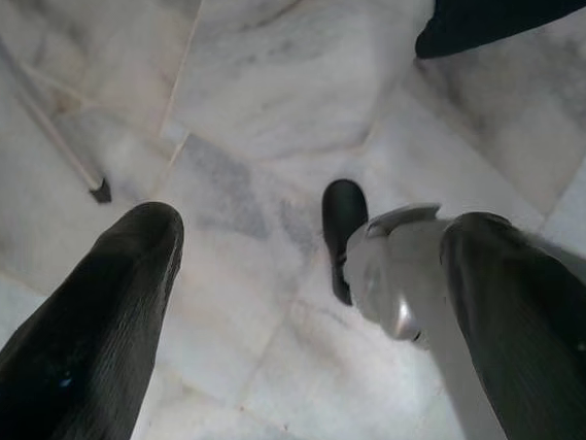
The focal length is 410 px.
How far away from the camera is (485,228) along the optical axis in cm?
9.3

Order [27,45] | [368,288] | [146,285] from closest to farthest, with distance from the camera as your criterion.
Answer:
[146,285]
[368,288]
[27,45]

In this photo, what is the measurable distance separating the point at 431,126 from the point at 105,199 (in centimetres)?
48.8

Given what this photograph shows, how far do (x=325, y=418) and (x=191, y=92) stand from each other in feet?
1.742

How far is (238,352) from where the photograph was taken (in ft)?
2.049

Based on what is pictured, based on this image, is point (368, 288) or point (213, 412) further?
point (213, 412)

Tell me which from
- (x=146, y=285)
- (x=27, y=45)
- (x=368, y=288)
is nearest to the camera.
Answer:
(x=146, y=285)

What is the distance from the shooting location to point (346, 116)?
606 mm

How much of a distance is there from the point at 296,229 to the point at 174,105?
255 millimetres

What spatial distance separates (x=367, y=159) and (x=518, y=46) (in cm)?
27.5

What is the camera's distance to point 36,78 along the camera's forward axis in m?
0.585

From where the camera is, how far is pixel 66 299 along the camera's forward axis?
0.204 ft

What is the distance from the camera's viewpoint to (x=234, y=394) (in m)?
0.629

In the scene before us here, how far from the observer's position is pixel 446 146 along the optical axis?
61.2cm

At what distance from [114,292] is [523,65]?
696mm

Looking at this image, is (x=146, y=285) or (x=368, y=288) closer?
(x=146, y=285)

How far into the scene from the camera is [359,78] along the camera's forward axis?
0.602m

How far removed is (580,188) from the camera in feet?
2.048

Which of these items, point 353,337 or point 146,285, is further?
point 353,337

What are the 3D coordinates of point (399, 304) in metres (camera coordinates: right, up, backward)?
(0.065, -0.051, -0.252)

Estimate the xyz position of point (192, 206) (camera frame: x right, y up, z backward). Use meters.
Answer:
(-0.148, 0.020, -0.609)

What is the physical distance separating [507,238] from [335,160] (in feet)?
1.744

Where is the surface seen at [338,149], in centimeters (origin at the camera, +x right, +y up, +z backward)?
(6.8, 10.3, -60.9)
